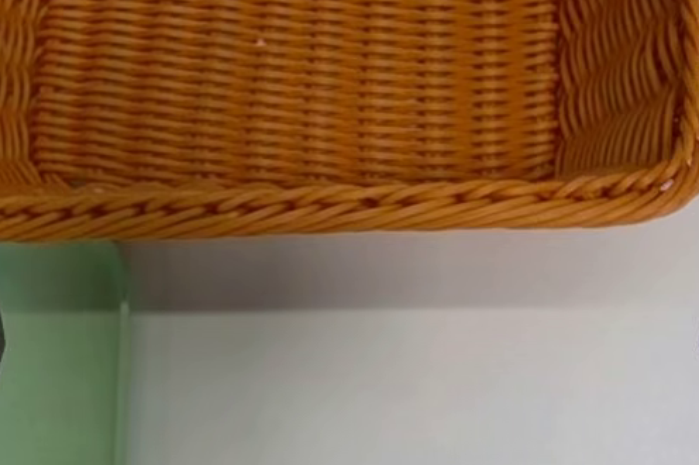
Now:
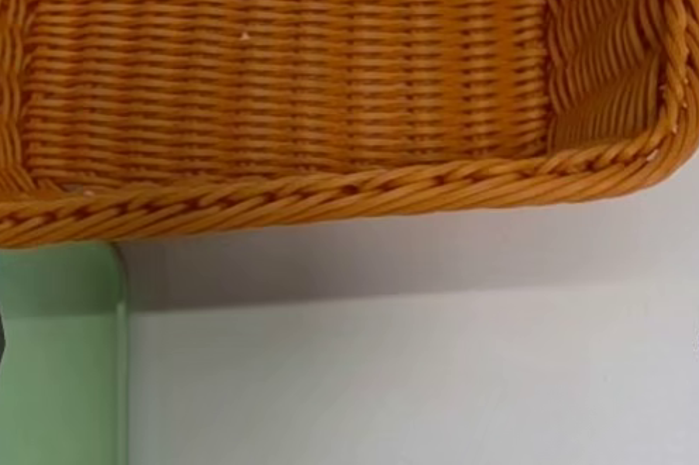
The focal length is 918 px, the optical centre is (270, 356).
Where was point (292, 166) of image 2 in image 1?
[302, 175]
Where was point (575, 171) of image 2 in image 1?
[592, 197]
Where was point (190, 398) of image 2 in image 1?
[190, 400]
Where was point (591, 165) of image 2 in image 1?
[607, 192]
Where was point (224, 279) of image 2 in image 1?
[228, 283]
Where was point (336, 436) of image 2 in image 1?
[334, 444]
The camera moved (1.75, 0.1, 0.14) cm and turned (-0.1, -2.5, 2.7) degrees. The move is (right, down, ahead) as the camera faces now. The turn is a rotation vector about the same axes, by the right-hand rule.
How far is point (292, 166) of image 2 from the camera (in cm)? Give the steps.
Match in image 1: (302, 175)
Lens distortion: small
With the camera's turn undone = (302, 175) rotated by (0.1, 2.5, -2.7) degrees = (334, 171)
Shift in x = 334 - 292 = 42 px
Pixels from centre = 334 - 270 = 64 px
Depth = (focal length · move right - pixels from centre · move ahead) / shift = (918 · 1.75 - 64 · 0.14) / 42 = (1606.5 - 8.96) / 42 = 1597.54 / 42 = 38.0 cm
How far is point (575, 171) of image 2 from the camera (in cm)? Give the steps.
Match in image 1: (592, 197)
Lens distortion: small
With the camera's turn undone = (592, 197) rotated by (0.1, 2.5, -2.7) degrees = (630, 177)
Shift in x = 630 - 575 = 55 px
Pixels from centre = 630 - 270 = 360 px
Depth = (focal length · move right - pixels from centre · move ahead) / shift = (918 · 1.75 - 360 · 0.14) / 55 = (1606.5 - 50.4) / 55 = 1556.1 / 55 = 28.3 cm
